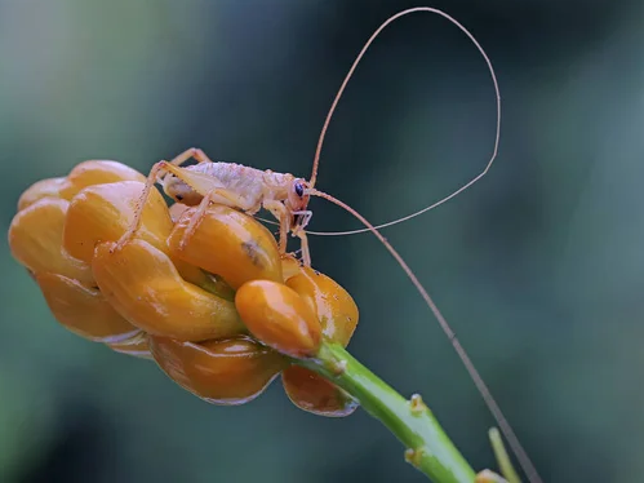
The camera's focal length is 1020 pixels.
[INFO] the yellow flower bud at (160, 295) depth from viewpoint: 2.7 inches
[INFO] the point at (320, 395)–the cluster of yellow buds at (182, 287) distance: 0.5 inches
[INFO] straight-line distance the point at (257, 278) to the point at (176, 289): 0.2 inches
